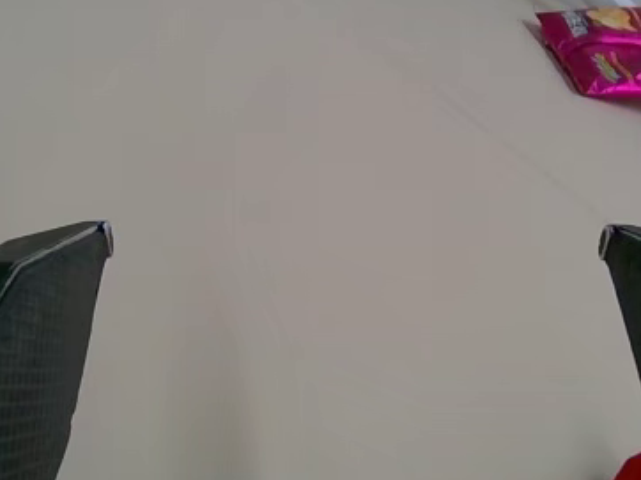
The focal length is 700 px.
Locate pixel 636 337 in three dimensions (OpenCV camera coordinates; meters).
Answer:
(0.043, 0.013, 0.095)

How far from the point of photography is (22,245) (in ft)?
0.276

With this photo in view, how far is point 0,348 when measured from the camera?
0.067 meters

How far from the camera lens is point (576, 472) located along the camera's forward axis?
8.13 inches

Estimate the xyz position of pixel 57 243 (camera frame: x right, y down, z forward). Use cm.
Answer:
(-3.2, 0.0, 8.6)

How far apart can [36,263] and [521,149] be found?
0.337 meters

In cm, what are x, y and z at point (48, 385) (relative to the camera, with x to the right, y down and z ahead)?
(-3.1, 1.6, 8.0)

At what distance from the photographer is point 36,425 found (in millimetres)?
75

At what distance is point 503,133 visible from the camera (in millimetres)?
389

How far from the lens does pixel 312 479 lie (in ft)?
0.580

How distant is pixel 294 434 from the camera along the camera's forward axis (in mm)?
185

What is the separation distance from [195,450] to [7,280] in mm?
111

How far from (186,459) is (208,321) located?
46 mm

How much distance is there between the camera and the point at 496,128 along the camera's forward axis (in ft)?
1.291

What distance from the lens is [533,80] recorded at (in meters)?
0.484
